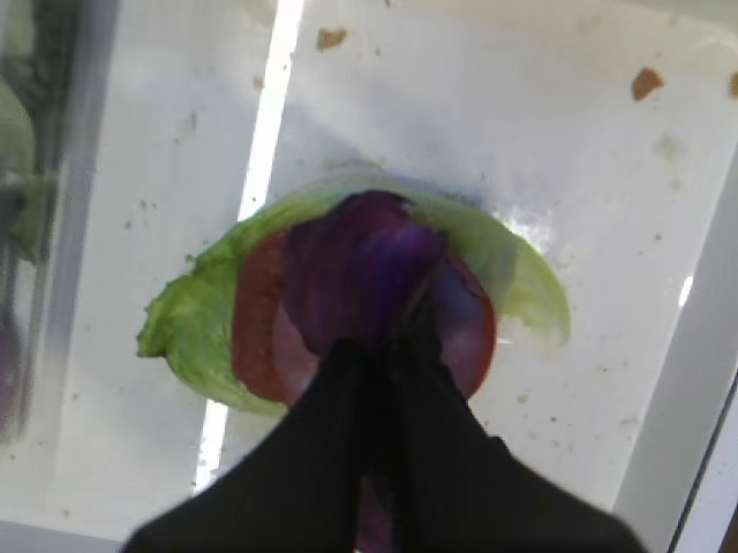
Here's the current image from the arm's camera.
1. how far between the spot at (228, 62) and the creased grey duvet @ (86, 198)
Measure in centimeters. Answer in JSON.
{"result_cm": null}
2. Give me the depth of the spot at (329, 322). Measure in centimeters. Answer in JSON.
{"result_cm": 13}
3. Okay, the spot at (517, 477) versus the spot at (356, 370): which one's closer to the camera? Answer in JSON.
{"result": "spot at (517, 477)"}
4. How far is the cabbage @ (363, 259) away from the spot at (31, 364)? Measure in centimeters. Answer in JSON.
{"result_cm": 14}
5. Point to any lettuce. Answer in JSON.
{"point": [189, 327]}
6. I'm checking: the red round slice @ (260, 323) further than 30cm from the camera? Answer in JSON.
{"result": false}
